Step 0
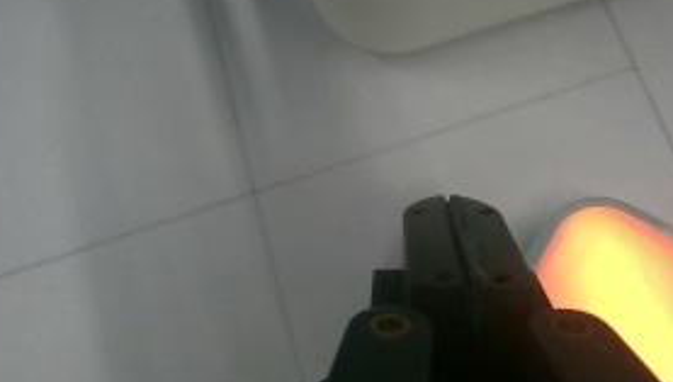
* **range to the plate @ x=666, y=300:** 0.09 m
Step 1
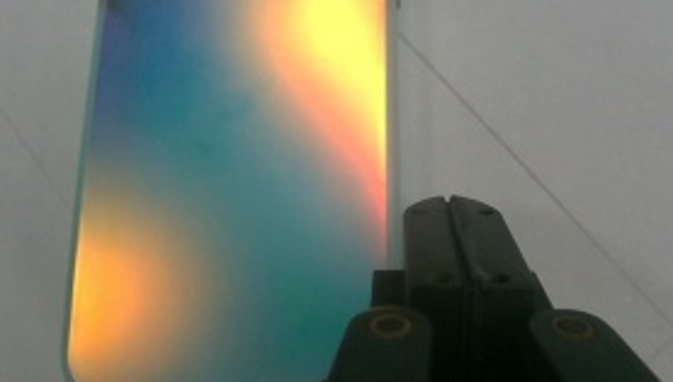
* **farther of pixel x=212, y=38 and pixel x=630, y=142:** Pixel x=212, y=38
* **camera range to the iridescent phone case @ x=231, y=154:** 0.13 m
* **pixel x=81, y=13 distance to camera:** 0.15 m
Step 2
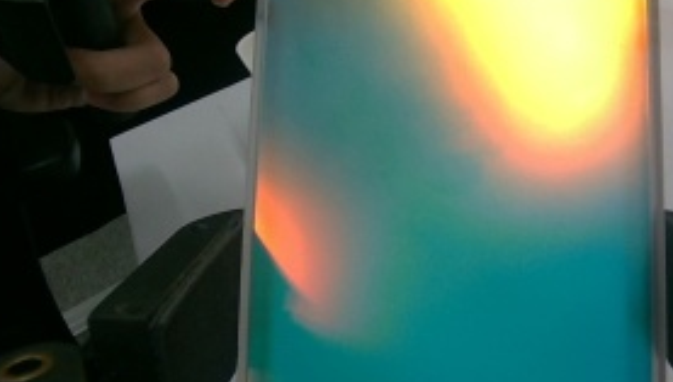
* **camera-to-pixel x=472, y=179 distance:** 0.08 m
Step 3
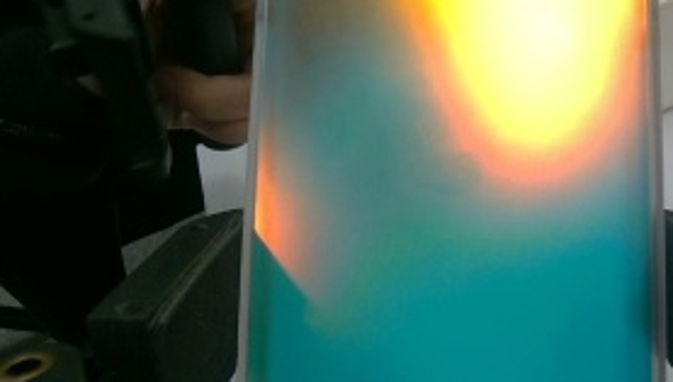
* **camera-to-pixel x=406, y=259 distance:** 0.08 m
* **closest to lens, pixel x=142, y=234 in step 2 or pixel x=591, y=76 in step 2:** Pixel x=591, y=76 in step 2
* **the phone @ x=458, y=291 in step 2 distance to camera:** 0.08 m
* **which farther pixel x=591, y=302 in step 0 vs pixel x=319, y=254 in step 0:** Pixel x=319, y=254 in step 0
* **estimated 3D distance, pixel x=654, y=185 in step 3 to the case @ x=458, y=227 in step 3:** 0.03 m
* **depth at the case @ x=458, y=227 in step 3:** 0.08 m
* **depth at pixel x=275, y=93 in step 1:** 0.14 m
